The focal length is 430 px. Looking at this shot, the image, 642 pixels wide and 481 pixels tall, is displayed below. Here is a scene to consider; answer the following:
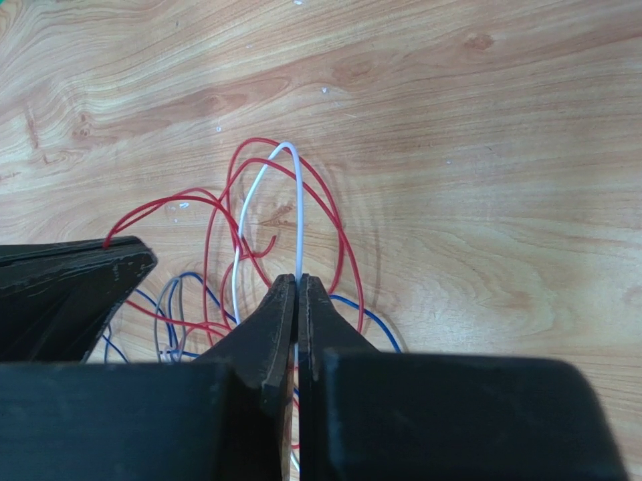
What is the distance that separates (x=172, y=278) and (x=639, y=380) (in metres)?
0.24

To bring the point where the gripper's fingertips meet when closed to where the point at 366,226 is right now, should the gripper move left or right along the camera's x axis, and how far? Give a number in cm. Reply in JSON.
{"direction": "right", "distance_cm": 2.8}

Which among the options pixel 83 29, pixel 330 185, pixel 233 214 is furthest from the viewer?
pixel 83 29

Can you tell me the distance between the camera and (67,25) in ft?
0.97

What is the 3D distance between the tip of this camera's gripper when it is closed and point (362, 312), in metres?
0.05

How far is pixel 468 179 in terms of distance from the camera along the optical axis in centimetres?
15.8

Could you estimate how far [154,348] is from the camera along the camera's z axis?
297mm

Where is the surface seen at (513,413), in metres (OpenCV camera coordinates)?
(0.014, 0.013, 0.033)

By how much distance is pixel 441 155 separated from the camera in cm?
16.2

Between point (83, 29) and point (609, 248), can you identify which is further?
point (83, 29)

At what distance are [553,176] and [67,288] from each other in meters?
0.18

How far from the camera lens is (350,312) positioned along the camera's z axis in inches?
7.76

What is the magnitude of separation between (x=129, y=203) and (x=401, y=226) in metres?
0.20

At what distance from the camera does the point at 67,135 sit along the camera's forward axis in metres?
0.32

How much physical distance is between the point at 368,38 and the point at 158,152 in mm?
150

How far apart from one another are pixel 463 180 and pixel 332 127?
61 mm

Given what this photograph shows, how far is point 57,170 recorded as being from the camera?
0.34 metres

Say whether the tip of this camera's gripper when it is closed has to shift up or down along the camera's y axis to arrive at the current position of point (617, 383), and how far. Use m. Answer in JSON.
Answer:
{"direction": "down", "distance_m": 0.029}

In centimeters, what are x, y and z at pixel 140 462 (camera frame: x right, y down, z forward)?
(-1.3, 1.6, 2.9)

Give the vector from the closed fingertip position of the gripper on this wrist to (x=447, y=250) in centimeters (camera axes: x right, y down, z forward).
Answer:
(5.7, -1.3, 1.8)

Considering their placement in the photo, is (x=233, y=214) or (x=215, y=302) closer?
(x=233, y=214)

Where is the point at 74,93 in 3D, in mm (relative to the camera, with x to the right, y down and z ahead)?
(-182, -109, 305)

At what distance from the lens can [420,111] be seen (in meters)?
0.16

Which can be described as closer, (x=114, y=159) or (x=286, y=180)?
(x=286, y=180)

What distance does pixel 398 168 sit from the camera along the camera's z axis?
6.78 inches

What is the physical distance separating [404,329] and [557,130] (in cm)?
9.3

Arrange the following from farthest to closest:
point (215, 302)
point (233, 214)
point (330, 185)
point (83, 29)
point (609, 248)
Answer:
point (83, 29)
point (215, 302)
point (233, 214)
point (330, 185)
point (609, 248)
